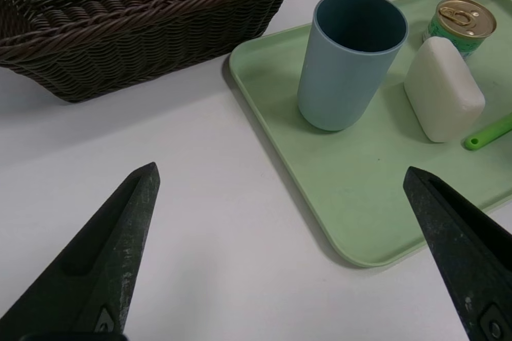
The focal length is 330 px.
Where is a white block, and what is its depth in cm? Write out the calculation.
Location: (445, 95)
Edges: (420, 47), (463, 133)
Size in the image = √((463 - 420)² + (133 - 47)²) = 96 px
Physical size ≈ 8.9 cm
Distance from the camera = focal length × physical size / size in the image = 330 × 8.9 / 96 = 30.6 cm
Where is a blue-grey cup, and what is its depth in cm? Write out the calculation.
Location: (359, 33)
Edges: (305, 54), (387, 71)
Size in the image = √((387 - 305)² + (71 - 54)²) = 84 px
Physical size ≈ 6.5 cm
Distance from the camera = focal length × physical size / size in the image = 330 × 6.5 / 84 = 25.5 cm
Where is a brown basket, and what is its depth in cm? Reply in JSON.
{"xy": [89, 45], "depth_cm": 25.1}
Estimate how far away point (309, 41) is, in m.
0.259
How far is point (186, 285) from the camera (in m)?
0.255
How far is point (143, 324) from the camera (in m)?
0.241
